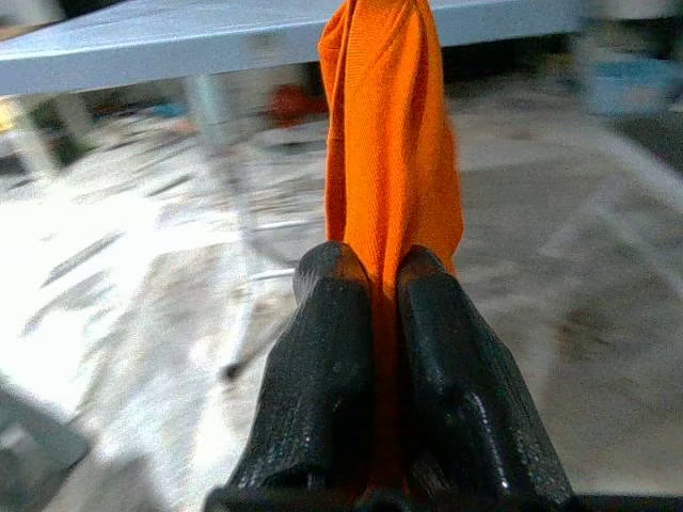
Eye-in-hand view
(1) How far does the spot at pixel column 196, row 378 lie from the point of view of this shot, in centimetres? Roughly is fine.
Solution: About 99 centimetres.
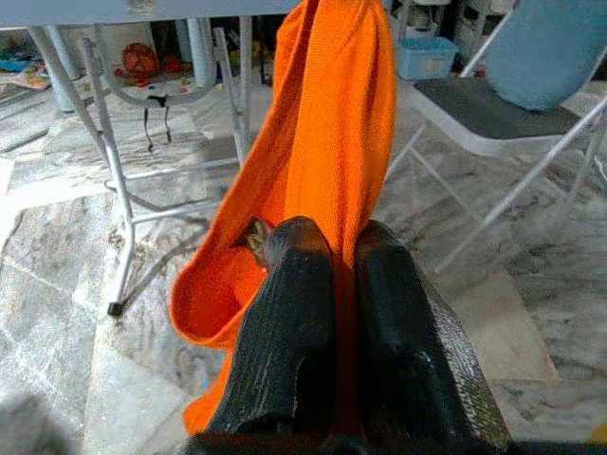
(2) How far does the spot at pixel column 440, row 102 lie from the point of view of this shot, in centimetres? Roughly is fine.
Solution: About 96 centimetres.
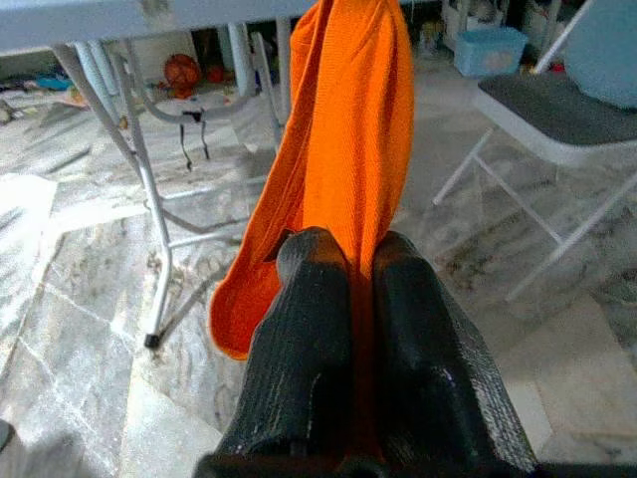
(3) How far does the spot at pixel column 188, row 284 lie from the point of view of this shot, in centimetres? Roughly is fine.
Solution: About 107 centimetres.
